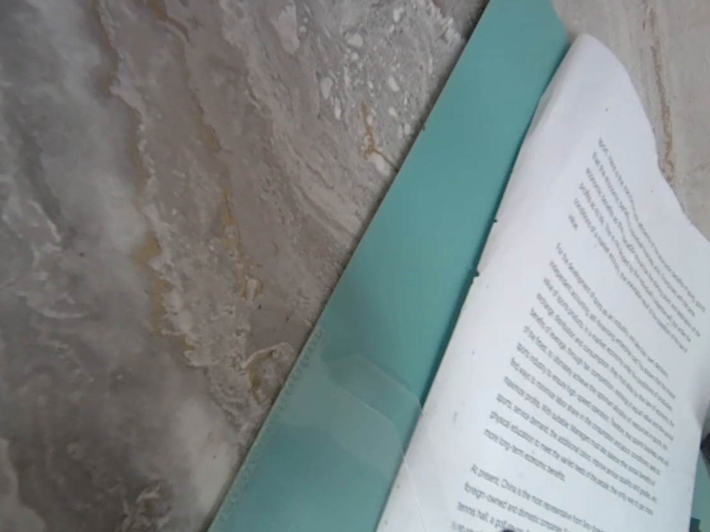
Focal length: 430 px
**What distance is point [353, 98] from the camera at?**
12.5 centimeters.

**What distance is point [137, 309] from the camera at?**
9.0 centimeters.

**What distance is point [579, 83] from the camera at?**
18.9 centimeters.

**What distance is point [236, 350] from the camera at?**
10.2 centimeters.

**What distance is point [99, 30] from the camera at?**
8.9 centimeters.

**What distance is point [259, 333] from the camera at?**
10.5 centimeters.

